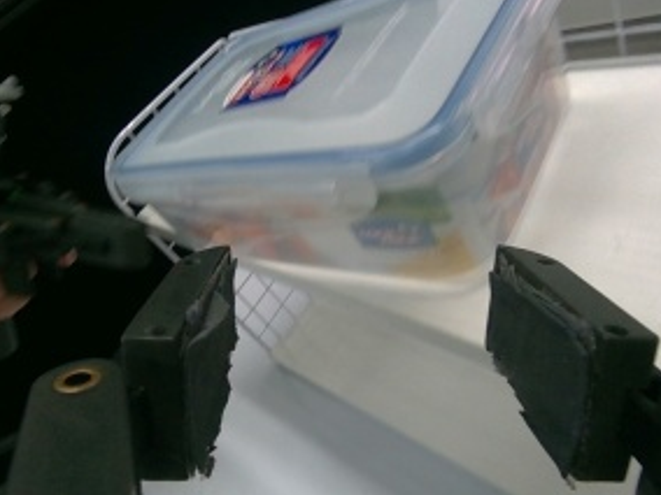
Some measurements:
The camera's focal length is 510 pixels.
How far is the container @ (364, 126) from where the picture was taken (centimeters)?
Roughly 16.0 cm.
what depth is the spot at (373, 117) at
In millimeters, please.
Roughly 161 mm.
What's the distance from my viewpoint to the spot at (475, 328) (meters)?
Roughly 0.168 m.
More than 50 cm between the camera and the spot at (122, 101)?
Yep.
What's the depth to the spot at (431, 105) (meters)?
Roughly 0.152 m.
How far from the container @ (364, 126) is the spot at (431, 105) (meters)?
Roughly 0.022 m.
